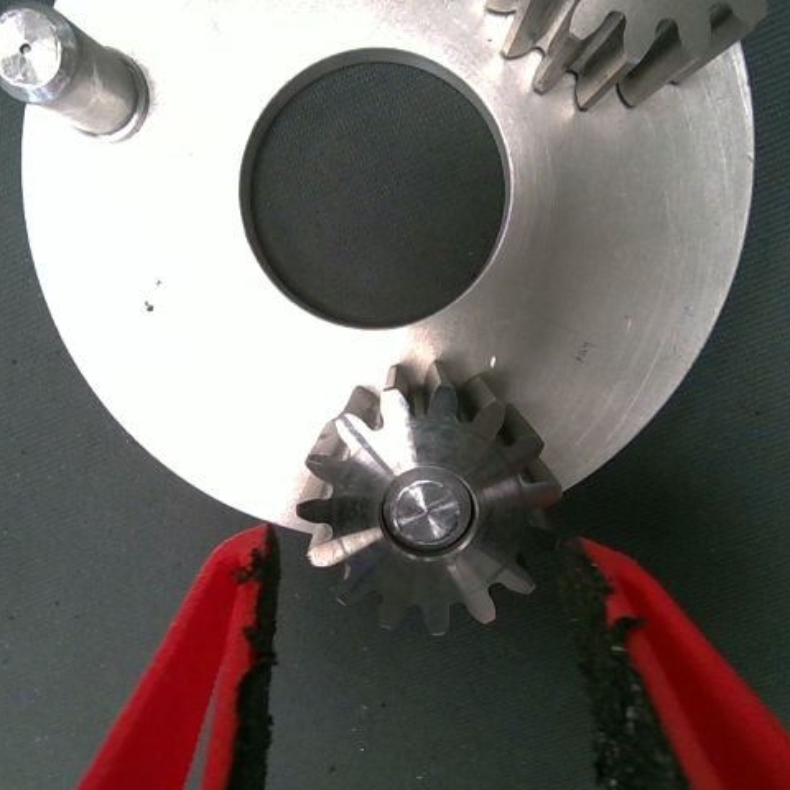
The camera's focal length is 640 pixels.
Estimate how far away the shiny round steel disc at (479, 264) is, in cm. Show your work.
True size ≈ 13.6 cm
Edges: (37, 264), (736, 264)
Size in pixels = 736 - 37 = 699 px
Depth = focal length × true size / size in pixels = 640 × 13.6 / 699 = 12.5 cm
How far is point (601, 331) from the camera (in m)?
0.123
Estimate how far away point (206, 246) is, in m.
0.125
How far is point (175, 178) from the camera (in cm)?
12.3
